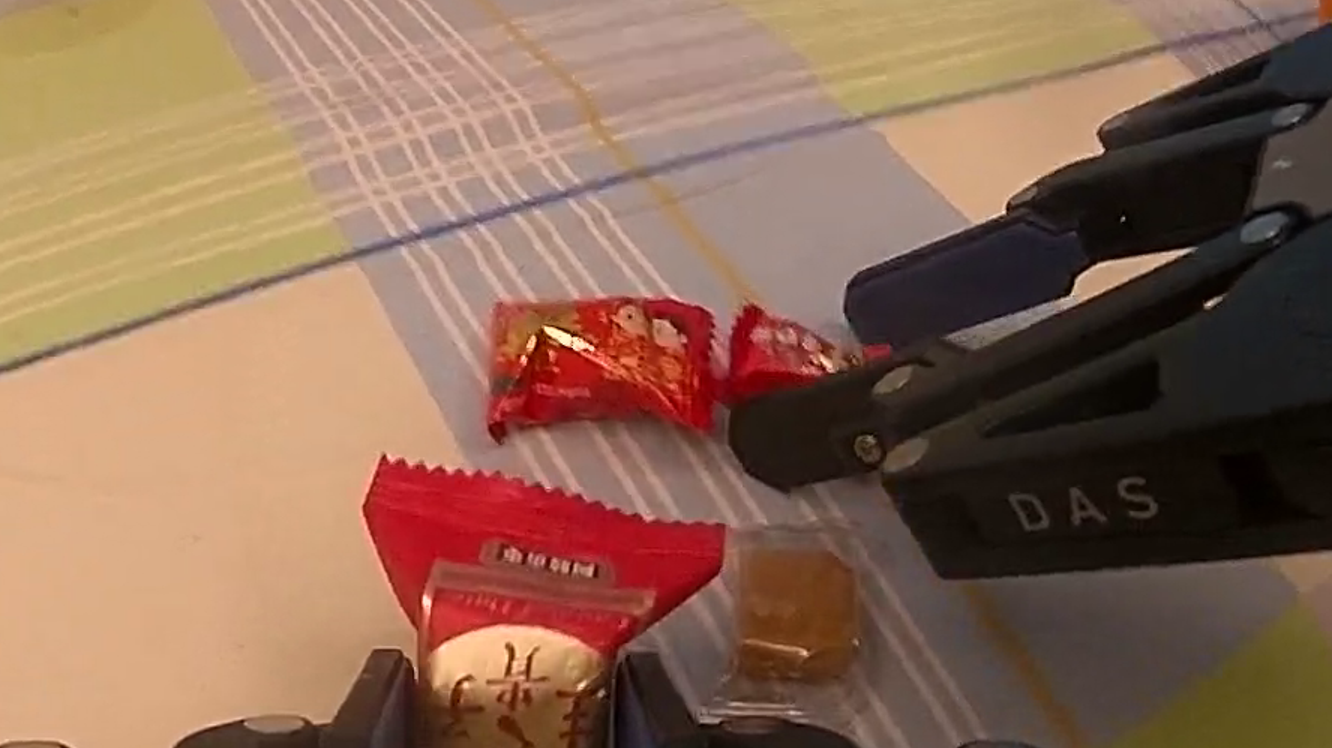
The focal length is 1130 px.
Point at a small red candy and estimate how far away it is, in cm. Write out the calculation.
Position in the image: (629, 353)
Edge pixels: (489, 371), (711, 363)
Size in pixels = √((711 − 489)² + (371 − 363)²) = 222 px
Real size ≈ 4.3 cm
Distance from the camera = focal length × real size / size in pixels = 1130 × 4.3 / 222 = 21.9 cm
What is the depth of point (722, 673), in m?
0.18
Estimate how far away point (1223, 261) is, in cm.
12.4
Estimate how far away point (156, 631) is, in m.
0.19
